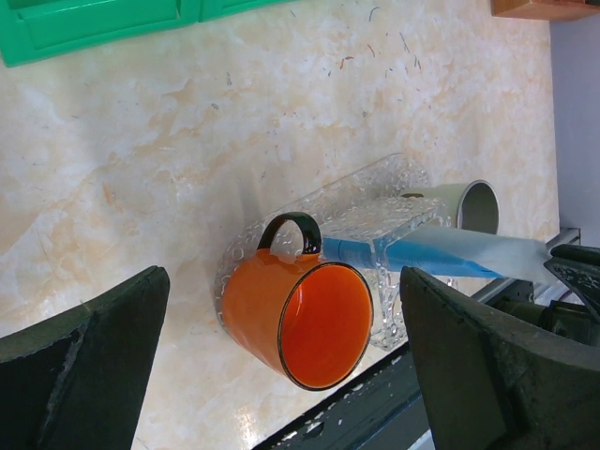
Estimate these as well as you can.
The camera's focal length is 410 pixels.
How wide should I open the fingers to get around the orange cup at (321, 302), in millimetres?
109 mm
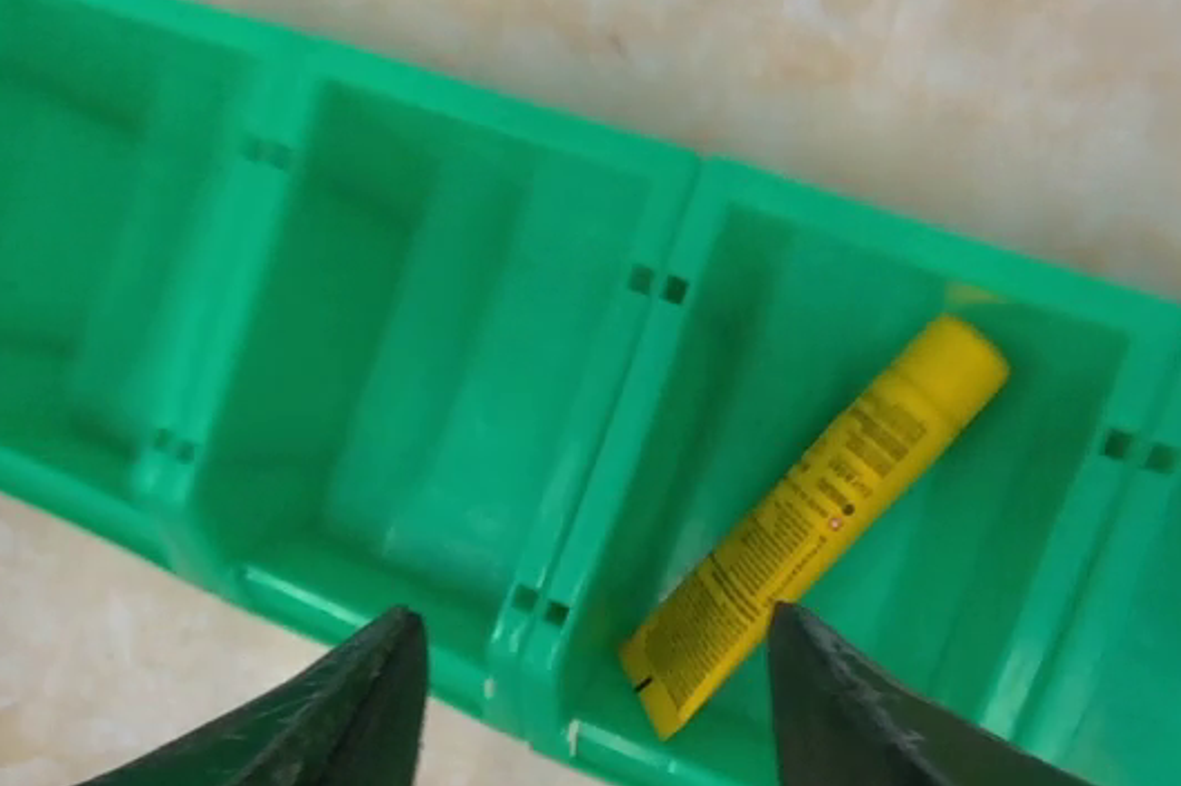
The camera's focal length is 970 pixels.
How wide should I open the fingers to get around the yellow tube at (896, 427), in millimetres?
28 mm
